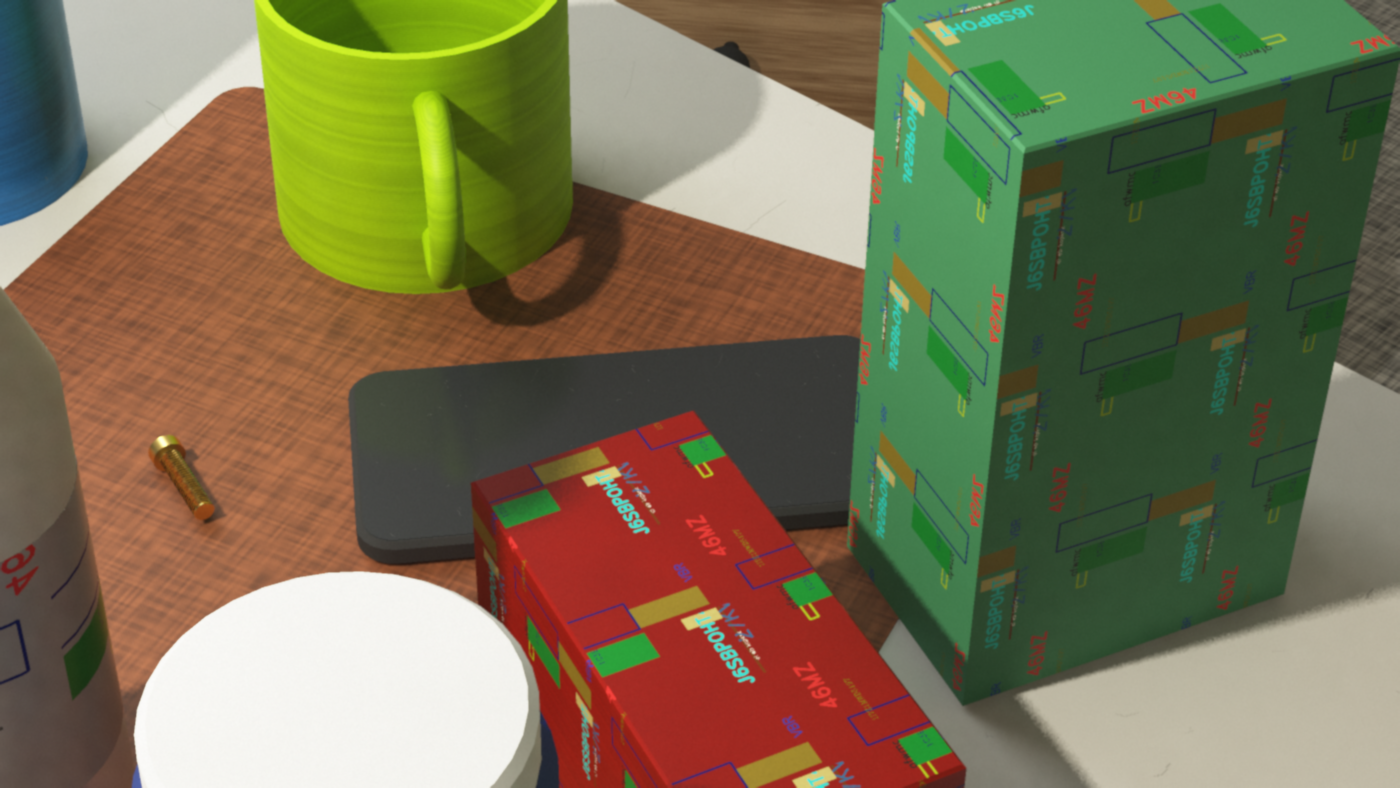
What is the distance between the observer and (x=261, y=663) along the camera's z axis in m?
0.479

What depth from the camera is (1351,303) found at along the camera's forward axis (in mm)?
1977

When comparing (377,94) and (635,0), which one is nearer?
(377,94)

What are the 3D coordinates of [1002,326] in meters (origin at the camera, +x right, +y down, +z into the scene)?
(0.067, -0.015, 0.591)

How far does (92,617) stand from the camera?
58.0 cm

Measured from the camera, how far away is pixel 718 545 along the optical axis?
614 mm

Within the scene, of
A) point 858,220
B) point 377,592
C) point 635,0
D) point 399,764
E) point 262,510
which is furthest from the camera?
point 635,0

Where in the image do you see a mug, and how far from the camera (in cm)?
(418, 136), 73.7 cm

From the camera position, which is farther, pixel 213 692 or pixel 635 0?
pixel 635 0

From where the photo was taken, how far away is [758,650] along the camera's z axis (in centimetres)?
58.9

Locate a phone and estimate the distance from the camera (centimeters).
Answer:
[587, 400], 74.6 centimeters

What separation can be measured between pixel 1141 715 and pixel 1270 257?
4.98 inches

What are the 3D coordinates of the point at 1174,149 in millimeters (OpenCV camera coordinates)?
(103, -53, 579)

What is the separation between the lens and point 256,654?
1.578ft

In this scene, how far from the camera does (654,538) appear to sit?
24.23 inches

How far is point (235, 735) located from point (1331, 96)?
0.925ft

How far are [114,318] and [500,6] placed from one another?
0.152 meters

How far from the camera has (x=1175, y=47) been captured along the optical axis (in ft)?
1.933

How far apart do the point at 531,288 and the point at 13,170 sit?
162mm
